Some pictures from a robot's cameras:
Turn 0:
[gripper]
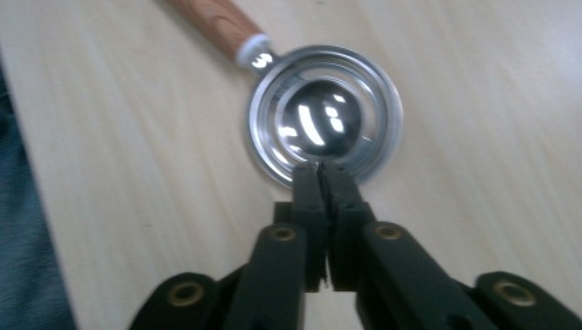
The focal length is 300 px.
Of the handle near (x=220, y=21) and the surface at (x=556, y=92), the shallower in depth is the handle near (x=220, y=21).
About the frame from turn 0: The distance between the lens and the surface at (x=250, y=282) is 5cm.
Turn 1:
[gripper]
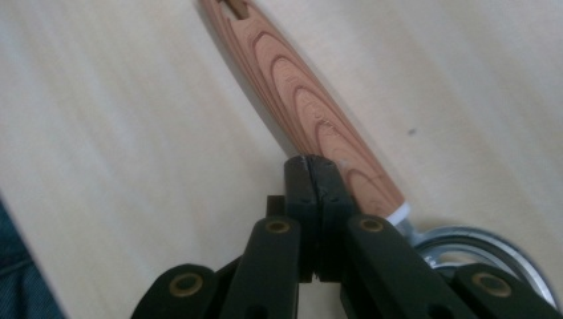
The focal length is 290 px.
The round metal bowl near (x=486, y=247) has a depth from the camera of 10cm.
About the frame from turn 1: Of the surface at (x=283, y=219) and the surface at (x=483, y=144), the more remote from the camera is the surface at (x=483, y=144).
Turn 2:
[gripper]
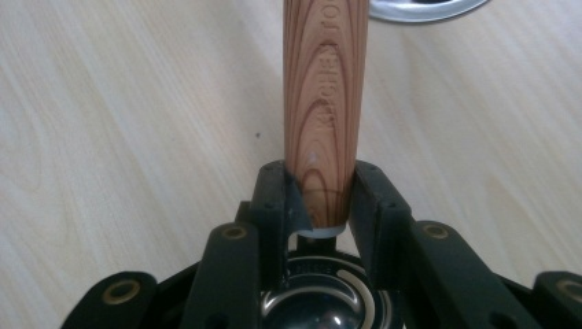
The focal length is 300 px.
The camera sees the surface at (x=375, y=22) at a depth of 16cm.
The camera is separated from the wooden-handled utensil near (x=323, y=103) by 8cm.
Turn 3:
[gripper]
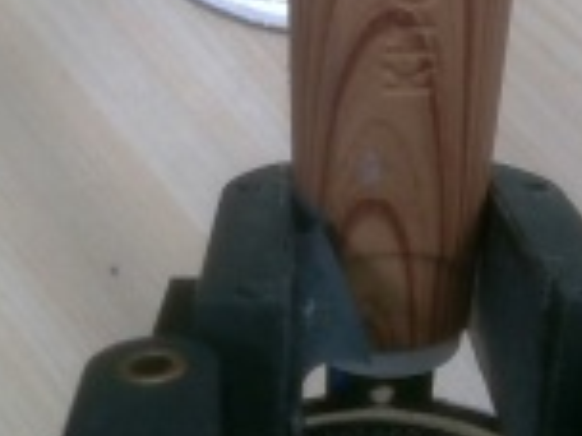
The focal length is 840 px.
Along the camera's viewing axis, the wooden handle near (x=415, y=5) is 8cm out.
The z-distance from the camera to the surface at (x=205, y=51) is 24cm.
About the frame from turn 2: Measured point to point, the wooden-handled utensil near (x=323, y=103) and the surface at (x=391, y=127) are 8cm apart.
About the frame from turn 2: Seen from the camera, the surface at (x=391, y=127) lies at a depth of 15cm.
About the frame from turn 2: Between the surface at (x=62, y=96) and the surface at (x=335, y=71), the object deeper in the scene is the surface at (x=62, y=96).
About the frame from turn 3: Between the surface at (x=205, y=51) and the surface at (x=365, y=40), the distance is 16cm.
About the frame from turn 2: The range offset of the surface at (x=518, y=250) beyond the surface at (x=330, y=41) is 7cm.
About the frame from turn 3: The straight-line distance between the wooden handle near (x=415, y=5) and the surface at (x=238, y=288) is 3cm.
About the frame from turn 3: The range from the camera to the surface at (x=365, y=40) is 8cm.
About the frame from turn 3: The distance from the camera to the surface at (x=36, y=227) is 22cm.
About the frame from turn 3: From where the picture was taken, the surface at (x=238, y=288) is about 8cm away.
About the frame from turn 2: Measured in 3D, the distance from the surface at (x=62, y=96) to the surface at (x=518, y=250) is 24cm.
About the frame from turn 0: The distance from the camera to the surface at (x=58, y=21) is 16cm.
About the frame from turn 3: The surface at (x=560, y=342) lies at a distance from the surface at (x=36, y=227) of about 17cm.
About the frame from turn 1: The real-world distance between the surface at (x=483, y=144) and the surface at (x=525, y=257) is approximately 5cm.
